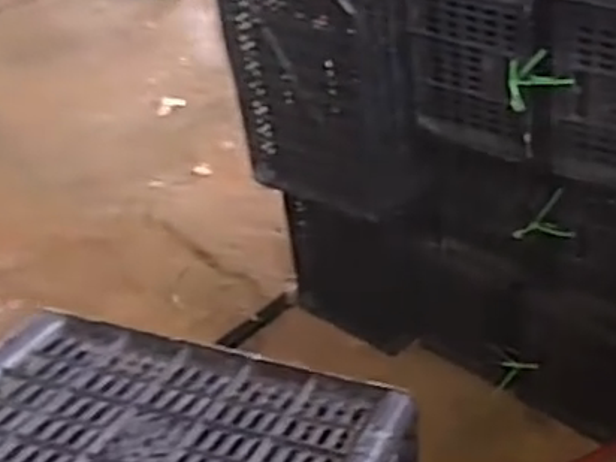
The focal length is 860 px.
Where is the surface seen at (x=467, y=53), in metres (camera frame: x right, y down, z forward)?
(0.250, -0.278, 1.355)

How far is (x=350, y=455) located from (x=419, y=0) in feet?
2.616

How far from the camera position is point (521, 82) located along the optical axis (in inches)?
51.34

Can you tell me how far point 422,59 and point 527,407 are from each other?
714 millimetres

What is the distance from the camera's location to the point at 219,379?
91.6cm

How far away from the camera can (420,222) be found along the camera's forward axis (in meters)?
1.635

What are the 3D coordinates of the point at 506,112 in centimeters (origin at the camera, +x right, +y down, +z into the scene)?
(32.4, -19.6, 140.3)

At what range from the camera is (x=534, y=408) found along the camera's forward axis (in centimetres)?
163.3

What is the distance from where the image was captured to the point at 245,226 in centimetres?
251.8

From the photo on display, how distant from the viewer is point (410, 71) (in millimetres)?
1445

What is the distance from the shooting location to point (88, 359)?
0.978 m

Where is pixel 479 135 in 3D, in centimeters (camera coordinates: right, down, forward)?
(29.3, -16.5, 147.1)

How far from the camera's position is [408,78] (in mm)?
1452

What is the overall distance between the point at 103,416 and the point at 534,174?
853mm

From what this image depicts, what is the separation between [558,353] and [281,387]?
0.814 m

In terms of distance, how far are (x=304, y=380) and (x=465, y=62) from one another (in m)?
0.678

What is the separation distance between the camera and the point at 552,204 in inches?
55.94

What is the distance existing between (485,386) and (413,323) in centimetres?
20.3
